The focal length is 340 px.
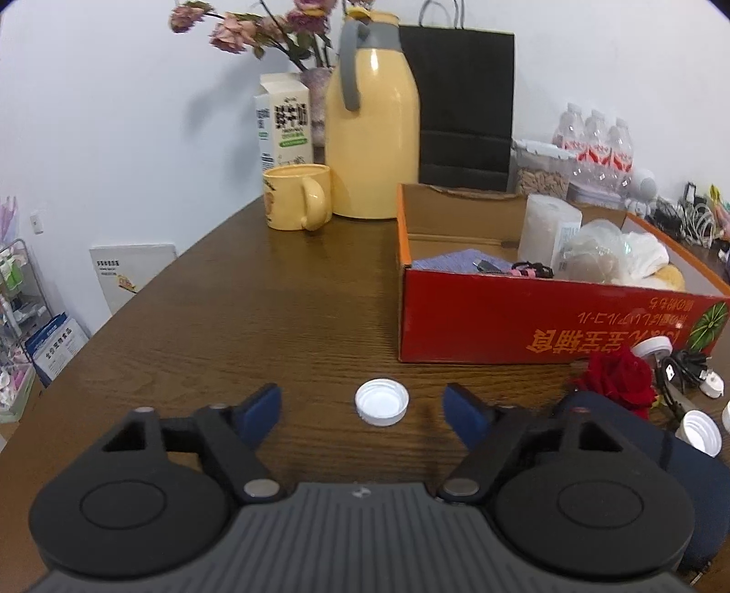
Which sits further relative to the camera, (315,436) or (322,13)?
(322,13)

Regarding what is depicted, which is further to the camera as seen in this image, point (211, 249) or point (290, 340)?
point (211, 249)

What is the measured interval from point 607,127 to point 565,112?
116mm

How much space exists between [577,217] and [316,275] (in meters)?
0.268

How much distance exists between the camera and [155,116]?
662 millimetres

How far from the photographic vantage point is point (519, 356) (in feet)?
0.713

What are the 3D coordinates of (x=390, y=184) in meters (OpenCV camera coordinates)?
(0.039, -0.171, 0.463)

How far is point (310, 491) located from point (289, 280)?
289 millimetres

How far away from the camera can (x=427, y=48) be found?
1.507 feet

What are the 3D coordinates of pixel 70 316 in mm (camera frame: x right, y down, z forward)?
(-1292, 52, 1095)

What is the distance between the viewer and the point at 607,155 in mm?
535

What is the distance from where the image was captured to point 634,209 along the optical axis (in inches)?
22.92

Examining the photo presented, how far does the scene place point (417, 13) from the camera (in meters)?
0.491

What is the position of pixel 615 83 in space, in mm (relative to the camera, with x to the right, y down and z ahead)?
(558, -491, 477)

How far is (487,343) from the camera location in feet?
0.699

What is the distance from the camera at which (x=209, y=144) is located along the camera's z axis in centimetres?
69.8

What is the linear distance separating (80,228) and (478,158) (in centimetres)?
123.9

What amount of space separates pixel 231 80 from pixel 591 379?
0.832 metres

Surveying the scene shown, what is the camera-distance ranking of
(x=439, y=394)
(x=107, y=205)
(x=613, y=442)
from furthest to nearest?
(x=107, y=205) → (x=439, y=394) → (x=613, y=442)

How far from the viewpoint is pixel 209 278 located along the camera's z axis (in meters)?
0.345

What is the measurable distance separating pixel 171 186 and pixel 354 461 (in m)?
0.876

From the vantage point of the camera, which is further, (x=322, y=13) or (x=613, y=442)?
(x=322, y=13)

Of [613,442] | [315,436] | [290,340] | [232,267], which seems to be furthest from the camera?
[232,267]
